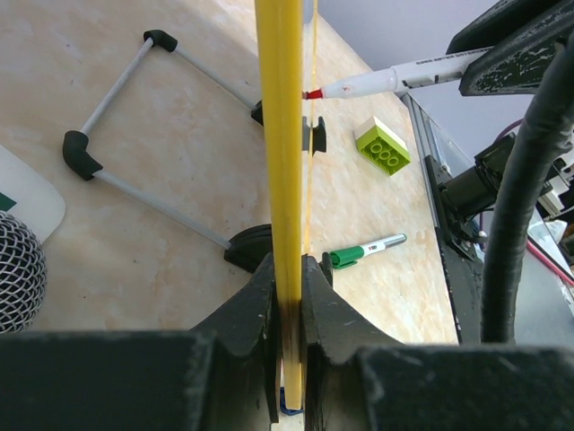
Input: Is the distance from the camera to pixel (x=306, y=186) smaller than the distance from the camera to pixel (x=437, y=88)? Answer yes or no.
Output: yes
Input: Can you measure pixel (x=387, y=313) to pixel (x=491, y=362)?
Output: approx. 12.0 in
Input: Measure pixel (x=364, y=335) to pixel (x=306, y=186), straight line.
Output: approx. 10.0 in
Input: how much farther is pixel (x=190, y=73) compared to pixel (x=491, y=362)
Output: approx. 10.6 in
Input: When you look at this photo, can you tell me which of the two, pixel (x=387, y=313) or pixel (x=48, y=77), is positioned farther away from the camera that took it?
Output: pixel (x=387, y=313)
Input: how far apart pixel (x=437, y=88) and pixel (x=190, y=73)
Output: approx. 25.2 in
